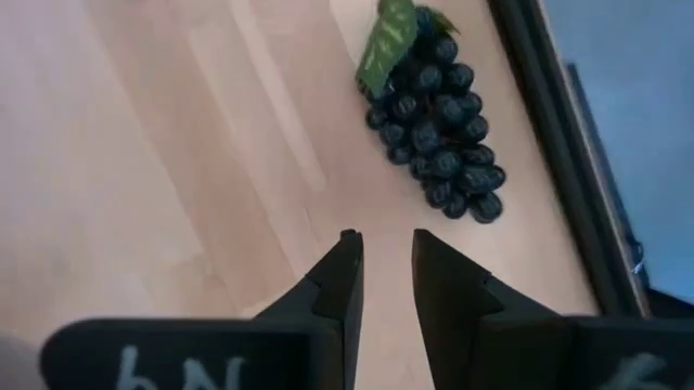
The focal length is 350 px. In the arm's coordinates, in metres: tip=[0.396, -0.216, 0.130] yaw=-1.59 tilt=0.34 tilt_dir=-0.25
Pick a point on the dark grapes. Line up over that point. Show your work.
Dark grapes: at (436, 132)
Going straight down, the gripper lands at: (345, 217)
Error right in the picture ≈ 0.048 m
Error up in the picture ≈ 0.052 m
Picture right, in the arm's axes = (cos(yaw), sin(yaw)) = (cos(-1.59), sin(-1.59)) = (-0.019, -1.000)
Picture up, in the arm's axes = (-sin(yaw), cos(yaw)) = (1.000, -0.019)
Move = error right * picture right + error up * picture up = 0.048 * (-0.019, -1.000) + 0.052 * (1.000, -0.019) = (0.051, -0.049) m
Goal = tip + move = (0.396, -0.216) + (0.051, -0.049) = (0.447, -0.265) m
Length of the move = sqrt(0.051^2 + (-0.049)^2) = 0.071 m
Already lined up (within 0.02 m)? 0.071 >= 0.02, so no
